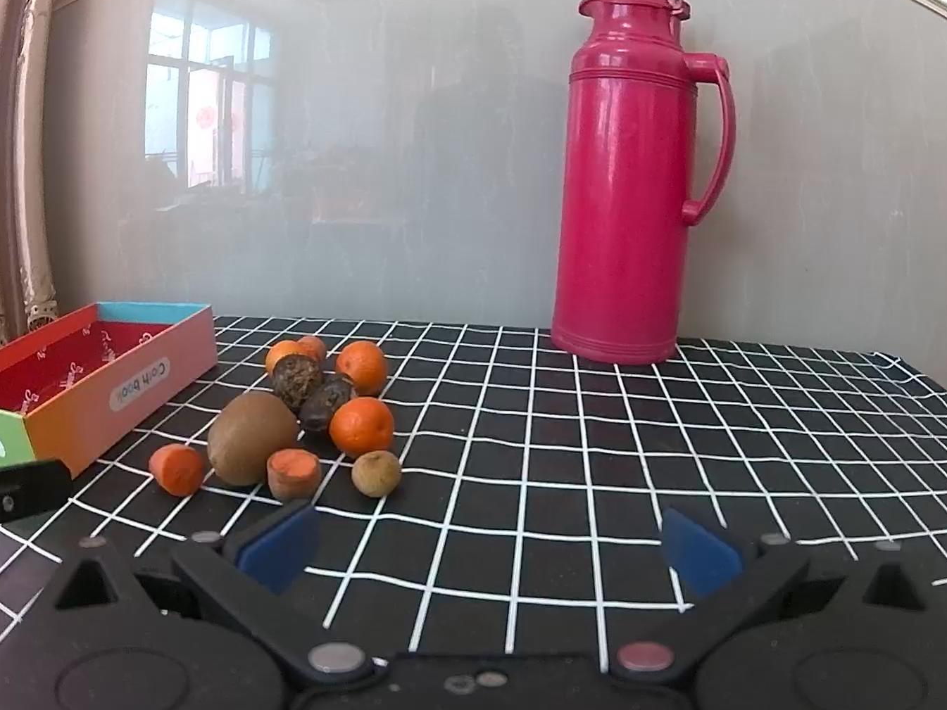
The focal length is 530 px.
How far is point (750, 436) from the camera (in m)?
0.372
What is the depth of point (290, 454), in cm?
27.6
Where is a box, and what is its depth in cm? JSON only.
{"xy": [92, 383], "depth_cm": 27.8}
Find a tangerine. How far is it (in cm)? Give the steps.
Position in the image: (362, 424)
Opposite edges: (330, 434), (392, 417)
Size in pixels = √((392 − 330)² + (434 − 417)²) = 64 px
True size ≈ 4.1 cm
Distance = focal length × true size / size in pixels = 530 × 4.1 / 64 = 34.0 cm
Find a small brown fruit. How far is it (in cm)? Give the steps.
Position in the image: (378, 468)
Opposite edges: (351, 474), (400, 474)
Size in pixels = 400 − 351 = 49 px
True size ≈ 2.8 cm
Distance = focal length × true size / size in pixels = 530 × 2.8 / 49 = 30.3 cm
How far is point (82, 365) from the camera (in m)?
0.422
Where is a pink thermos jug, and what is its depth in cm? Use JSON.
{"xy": [629, 211], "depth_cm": 45.4}
